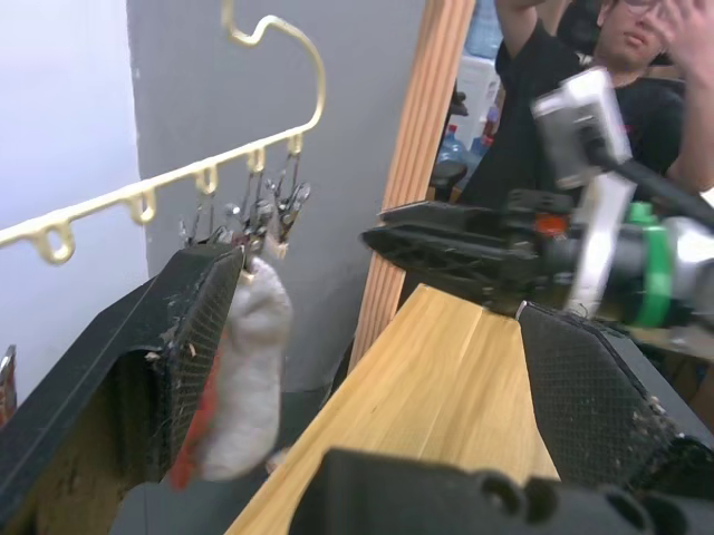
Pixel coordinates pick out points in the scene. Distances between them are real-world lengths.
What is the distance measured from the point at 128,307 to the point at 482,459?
374mm

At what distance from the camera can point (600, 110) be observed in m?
0.176

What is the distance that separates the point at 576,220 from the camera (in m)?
0.188

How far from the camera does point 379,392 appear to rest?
445mm

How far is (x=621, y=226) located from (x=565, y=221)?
26 mm

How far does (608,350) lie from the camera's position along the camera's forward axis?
0.247 feet

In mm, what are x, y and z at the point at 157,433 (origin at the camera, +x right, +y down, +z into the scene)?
(-29, 25, 65)

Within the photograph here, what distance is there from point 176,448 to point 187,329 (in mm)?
20

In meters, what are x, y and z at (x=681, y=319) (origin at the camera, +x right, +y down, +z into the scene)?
(0.137, 0.022, 0.184)

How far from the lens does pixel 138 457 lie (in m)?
0.065

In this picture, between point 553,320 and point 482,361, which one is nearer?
point 553,320

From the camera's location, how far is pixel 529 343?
10.1cm

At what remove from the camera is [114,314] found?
0.066m

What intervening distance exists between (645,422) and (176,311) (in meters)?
0.071

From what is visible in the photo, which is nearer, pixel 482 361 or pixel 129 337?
pixel 129 337

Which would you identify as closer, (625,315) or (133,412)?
(133,412)

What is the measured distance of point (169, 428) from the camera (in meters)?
0.065

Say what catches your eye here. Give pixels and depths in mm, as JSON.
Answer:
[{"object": "person", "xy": [634, 47], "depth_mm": 816}]
